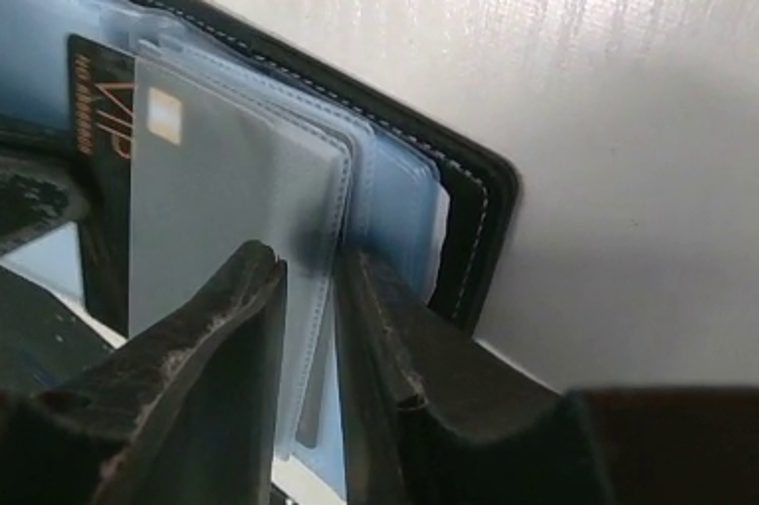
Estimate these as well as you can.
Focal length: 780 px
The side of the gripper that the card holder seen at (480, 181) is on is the right.
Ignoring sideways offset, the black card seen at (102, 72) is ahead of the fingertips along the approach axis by 4.3 cm.
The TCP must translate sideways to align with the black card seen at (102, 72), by 4.6 cm to the left.
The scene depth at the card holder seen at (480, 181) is 12.5 cm.
